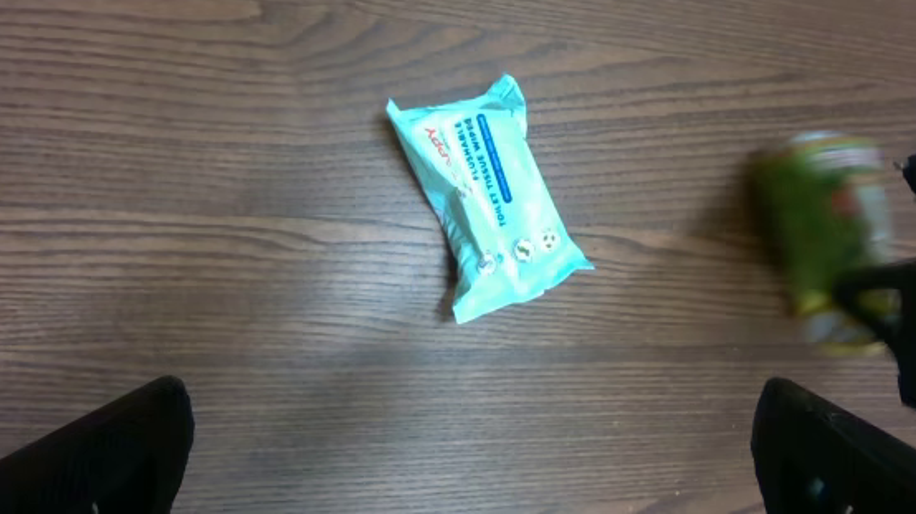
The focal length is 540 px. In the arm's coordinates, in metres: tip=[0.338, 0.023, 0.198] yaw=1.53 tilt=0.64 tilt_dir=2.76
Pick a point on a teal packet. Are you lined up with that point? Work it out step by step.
Teal packet: at (463, 136)
Going straight down, the gripper lands at: (368, 333)
Gap right in the image ≈ 0.044 m
Gap up in the image ≈ 0.104 m
Image right, in the arm's axes = (cos(yaw), sin(yaw)) = (cos(1.53), sin(1.53)) = (0.041, 0.999)
Image up, in the arm's axes = (-sin(yaw), cos(yaw)) = (-0.999, 0.041)
Move = gap right · image right + gap up · image up = 0.044 · (0.041, 0.999) + 0.104 · (-0.999, 0.041) = (-0.102, 0.048) m
Target = tip + move = (0.338, 0.023) + (-0.102, 0.048) = (0.236, 0.071) m
Distance to move = √((-0.102)² + 0.048²) = 0.113 m
Lined up (within 0.02 m)? 0.113 ≥ 0.02, so no
